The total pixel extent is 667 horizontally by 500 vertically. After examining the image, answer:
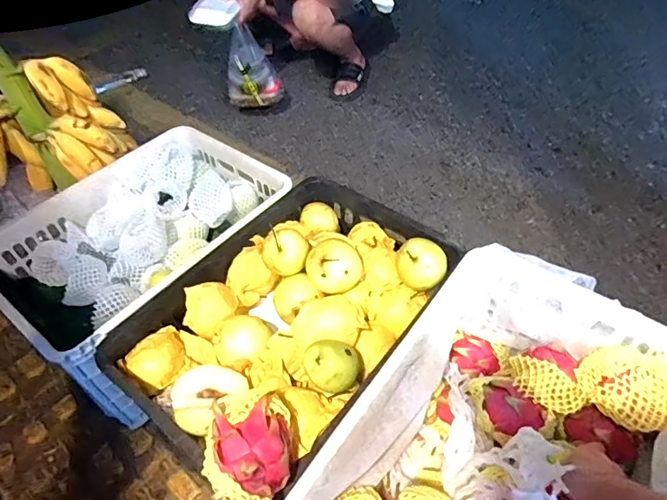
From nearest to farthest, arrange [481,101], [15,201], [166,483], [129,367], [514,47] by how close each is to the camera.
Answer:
[129,367] < [166,483] < [15,201] < [481,101] < [514,47]

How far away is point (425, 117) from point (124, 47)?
5.166 ft

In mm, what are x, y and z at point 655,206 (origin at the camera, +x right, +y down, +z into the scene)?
(986, -133, 1384)

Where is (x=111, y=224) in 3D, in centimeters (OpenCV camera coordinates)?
(-41.3, -4.7, 84.0)

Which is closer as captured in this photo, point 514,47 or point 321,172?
point 321,172

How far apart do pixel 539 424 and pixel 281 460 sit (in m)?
0.392

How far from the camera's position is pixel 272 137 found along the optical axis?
5.538ft

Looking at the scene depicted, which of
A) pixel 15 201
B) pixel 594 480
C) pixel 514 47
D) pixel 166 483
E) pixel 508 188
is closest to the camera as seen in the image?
pixel 594 480

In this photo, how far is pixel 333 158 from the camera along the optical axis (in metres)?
1.603

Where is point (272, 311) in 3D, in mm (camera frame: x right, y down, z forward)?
(-104, 104, 769)

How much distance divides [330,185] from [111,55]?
75.92 inches

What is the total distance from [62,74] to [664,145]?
1.875 meters

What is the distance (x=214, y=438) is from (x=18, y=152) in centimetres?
105.7

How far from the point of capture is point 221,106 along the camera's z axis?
1.880 metres

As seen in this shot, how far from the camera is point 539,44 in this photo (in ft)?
7.159

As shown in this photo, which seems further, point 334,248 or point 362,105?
point 362,105

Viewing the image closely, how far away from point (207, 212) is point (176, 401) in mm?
456

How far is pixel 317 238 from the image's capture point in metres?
0.776

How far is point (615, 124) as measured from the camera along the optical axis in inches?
66.41

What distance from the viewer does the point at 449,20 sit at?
236.0 centimetres

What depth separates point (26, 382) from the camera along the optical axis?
0.933m

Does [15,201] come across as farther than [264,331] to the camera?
Yes

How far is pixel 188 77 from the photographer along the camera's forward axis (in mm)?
2092
